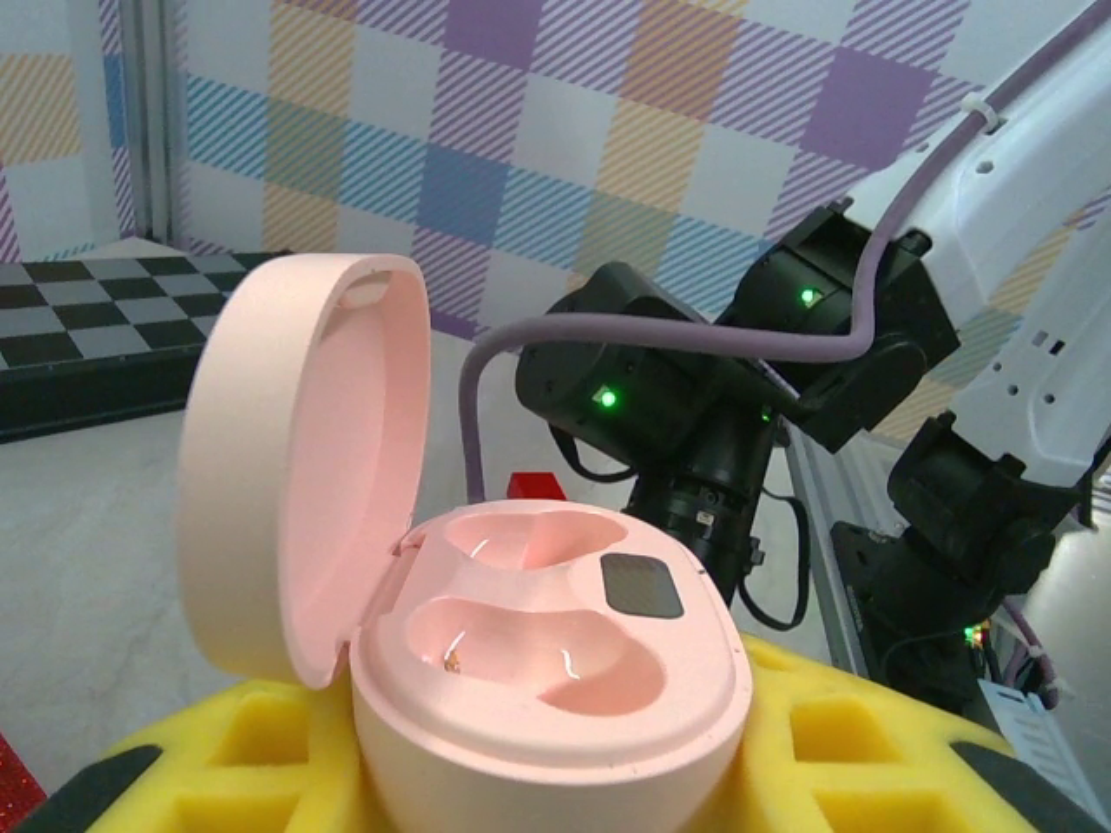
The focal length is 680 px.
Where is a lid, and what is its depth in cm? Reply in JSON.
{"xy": [261, 594], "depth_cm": 6.1}
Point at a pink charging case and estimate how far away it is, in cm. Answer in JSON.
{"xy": [545, 658], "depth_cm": 7.4}
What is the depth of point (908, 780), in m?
0.062
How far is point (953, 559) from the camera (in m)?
0.393
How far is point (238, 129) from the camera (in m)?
0.722
